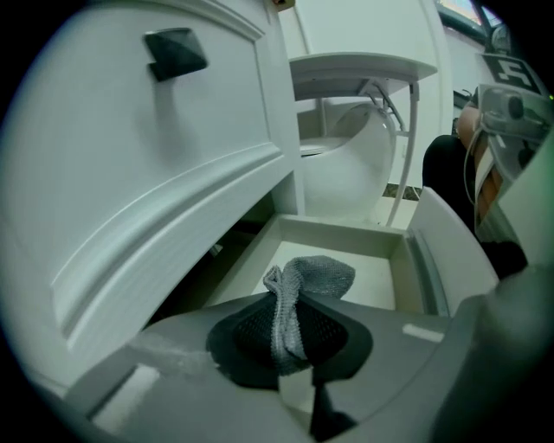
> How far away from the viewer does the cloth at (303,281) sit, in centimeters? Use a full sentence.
The depth of the cloth at (303,281) is 11.6 cm.
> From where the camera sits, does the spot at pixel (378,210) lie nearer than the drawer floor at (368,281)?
No
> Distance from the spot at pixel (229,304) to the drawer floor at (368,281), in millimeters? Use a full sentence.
Taking depth into account, the drawer floor at (368,281) and the spot at pixel (229,304) are 194 mm apart.
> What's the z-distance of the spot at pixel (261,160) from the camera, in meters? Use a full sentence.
Measured from the camera, the spot at pixel (261,160) is 0.123 m away.
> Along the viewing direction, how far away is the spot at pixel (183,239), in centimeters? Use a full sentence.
The spot at pixel (183,239) sits 6.5 cm from the camera.
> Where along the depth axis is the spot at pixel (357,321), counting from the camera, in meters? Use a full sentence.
In this image, the depth of the spot at pixel (357,321) is roughly 0.049 m.
